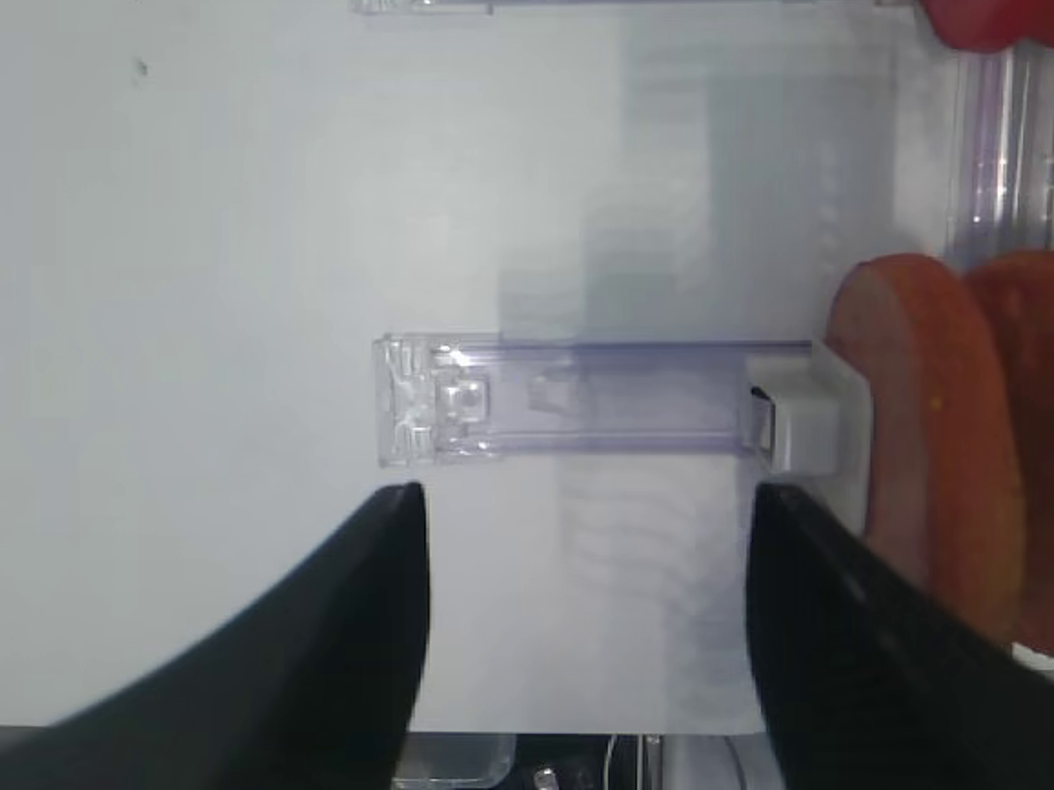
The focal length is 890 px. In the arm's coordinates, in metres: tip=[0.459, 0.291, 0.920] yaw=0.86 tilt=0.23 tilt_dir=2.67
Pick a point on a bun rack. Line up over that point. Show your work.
Bun rack: at (579, 397)
Spot straight below the gripper: (605, 335)
Offset right in the picture: about -0.008 m
Offset up in the picture: about -0.020 m
Picture right, in the arm's axes = (cos(yaw), sin(yaw)) = (cos(0.86), sin(0.86)) = (0.652, 0.758)
Picture up, in the arm's axes = (-sin(yaw), cos(yaw)) = (-0.758, 0.652)
Move = offset right * picture right + offset up * picture up = -0.008 * (0.652, 0.758) + (-0.020) * (-0.758, 0.652) = (0.010, -0.019) m
Target = tip + move = (0.459, 0.291) + (0.010, -0.019) = (0.469, 0.272) m
Distance to move = sqrt(0.010^2 + (-0.019)^2) = 0.021 m
Already lined up (within 0.02 m)? 0.021 >= 0.02, so no
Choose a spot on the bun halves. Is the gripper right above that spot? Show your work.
Bun halves: at (987, 461)
Spot straight below the gripper: (605, 335)
Offset right in the picture: about 0.071 m
Offset up in the picture: about -0.006 m
Picture right, in the arm's axes = (cos(yaw), sin(yaw)) = (cos(0.86), sin(0.86)) = (0.652, 0.758)
Picture up, in the arm's axes = (-sin(yaw), cos(yaw)) = (-0.758, 0.652)
Move = offset right * picture right + offset up * picture up = 0.071 * (0.652, 0.758) + (-0.006) * (-0.758, 0.652) = (0.051, 0.050) m
Target = tip + move = (0.459, 0.291) + (0.051, 0.050) = (0.510, 0.341) m
Distance to move = sqrt(0.051^2 + 0.050^2) = 0.071 m
Lined up (within 0.02 m)? 0.071 >= 0.02, so no
